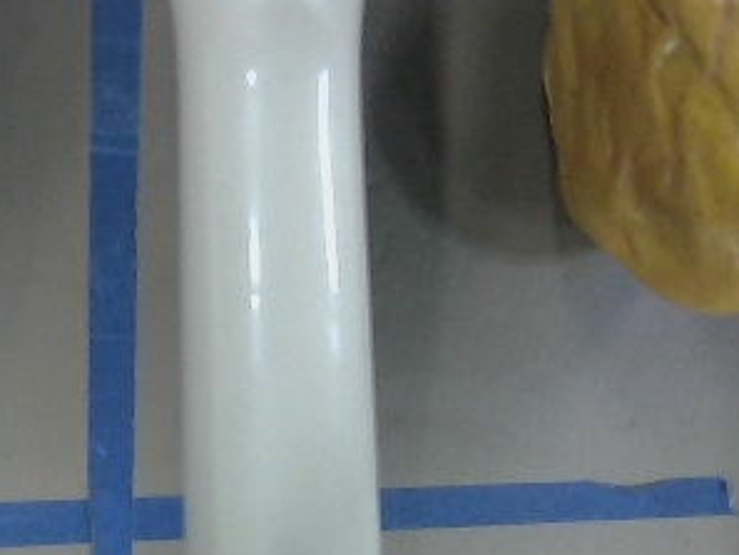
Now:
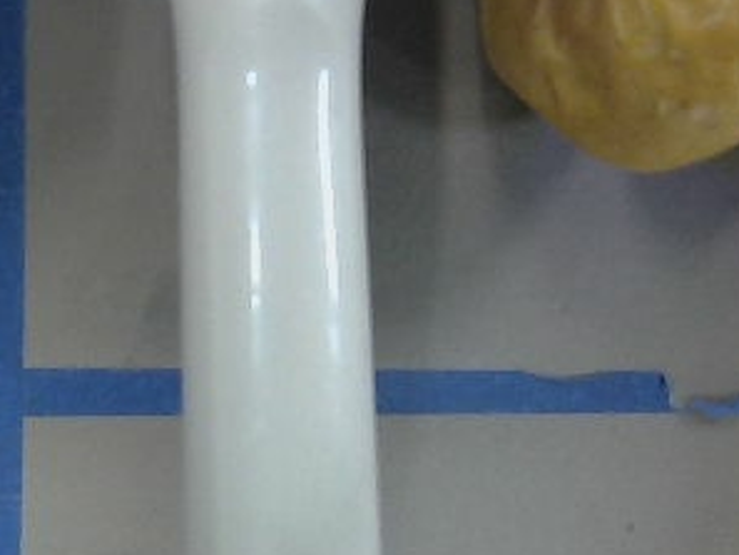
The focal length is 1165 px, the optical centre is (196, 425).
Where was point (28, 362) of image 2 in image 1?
[138, 491]
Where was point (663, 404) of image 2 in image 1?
[723, 507]
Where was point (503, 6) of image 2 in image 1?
[585, 166]
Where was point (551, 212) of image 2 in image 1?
[619, 335]
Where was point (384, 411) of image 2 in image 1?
[464, 524]
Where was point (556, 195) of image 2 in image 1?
[624, 319]
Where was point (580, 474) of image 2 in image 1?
out of view
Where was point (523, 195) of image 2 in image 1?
[594, 321]
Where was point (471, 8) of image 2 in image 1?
[545, 152]
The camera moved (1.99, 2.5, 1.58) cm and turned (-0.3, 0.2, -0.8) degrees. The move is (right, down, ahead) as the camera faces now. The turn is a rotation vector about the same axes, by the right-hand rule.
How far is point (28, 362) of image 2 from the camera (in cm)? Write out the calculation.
In image 1: (138, 491)
Lens distortion: small
Without the rotation = (138, 491) rotated by (0.3, -0.2, 0.8) degrees = (133, 484)
Shift in y = 484 - 362 = 122 px
Pixels from centre = 484 - 425 = 59 px
Depth = (focal length · move down - pixels from centre · move ahead) / shift = (1165 · 2.5 - 59 · 1.58) / 122 = (2912.5 - 93.22) / 122 = 2819.28 / 122 = 23.1 cm
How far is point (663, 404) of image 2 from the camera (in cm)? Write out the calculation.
In image 1: (723, 507)
Lens distortion: small
Without the rotation = (723, 507) rotated by (0.3, -0.2, 0.8) degrees = (717, 508)
Shift in y = 508 - 404 = 104 px
Pixels from centre = 508 - 425 = 83 px
Depth = (focal length · move down - pixels from centre · move ahead) / shift = (1165 · 2.5 - 83 · 1.58) / 104 = (2912.5 - 131.14) / 104 = 2781.36 / 104 = 26.7 cm
